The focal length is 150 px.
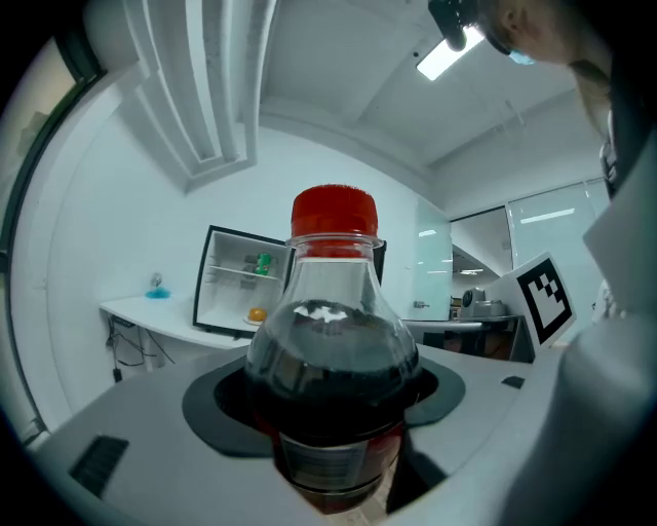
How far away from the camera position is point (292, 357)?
6.2 centimetres

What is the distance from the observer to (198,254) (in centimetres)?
94.4

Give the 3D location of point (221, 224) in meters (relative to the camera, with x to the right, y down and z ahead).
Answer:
(-0.815, -0.309, 1.024)

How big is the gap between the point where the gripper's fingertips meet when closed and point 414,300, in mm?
1882

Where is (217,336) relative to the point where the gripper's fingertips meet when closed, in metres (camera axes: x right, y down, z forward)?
(-0.496, 0.262, 0.450)

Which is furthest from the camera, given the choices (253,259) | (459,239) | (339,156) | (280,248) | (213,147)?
(459,239)

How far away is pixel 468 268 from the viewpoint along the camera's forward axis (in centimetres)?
278.5

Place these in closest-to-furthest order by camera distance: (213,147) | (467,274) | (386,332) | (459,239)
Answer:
(386,332) < (213,147) < (459,239) < (467,274)

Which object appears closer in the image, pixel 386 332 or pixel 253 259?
pixel 386 332

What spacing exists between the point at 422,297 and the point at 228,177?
239.4 cm

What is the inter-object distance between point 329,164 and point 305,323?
170.2 cm

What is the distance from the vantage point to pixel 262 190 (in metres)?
1.16

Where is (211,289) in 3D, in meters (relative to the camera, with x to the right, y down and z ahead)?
(-0.598, 0.125, 0.684)

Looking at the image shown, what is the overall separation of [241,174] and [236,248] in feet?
2.52

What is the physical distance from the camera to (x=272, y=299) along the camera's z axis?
0.88m

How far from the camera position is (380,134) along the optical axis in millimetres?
1811

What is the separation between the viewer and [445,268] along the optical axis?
197.1 cm

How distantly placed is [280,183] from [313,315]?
141.7cm

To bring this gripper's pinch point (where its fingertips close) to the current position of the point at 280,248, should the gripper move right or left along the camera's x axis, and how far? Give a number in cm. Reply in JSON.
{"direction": "left", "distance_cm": 24.1}

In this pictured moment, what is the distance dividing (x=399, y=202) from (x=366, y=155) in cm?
70.9

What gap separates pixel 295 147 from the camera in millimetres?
1295

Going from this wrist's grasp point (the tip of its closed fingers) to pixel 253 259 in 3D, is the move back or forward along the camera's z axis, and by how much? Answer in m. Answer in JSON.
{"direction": "forward", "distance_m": 0.732}

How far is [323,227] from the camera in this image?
74 millimetres

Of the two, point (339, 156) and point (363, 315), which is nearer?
point (363, 315)

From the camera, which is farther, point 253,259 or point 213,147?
point 213,147

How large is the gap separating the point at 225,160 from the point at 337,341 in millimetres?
1651

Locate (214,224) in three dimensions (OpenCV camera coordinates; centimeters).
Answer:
(-86.8, -30.8, 100.3)
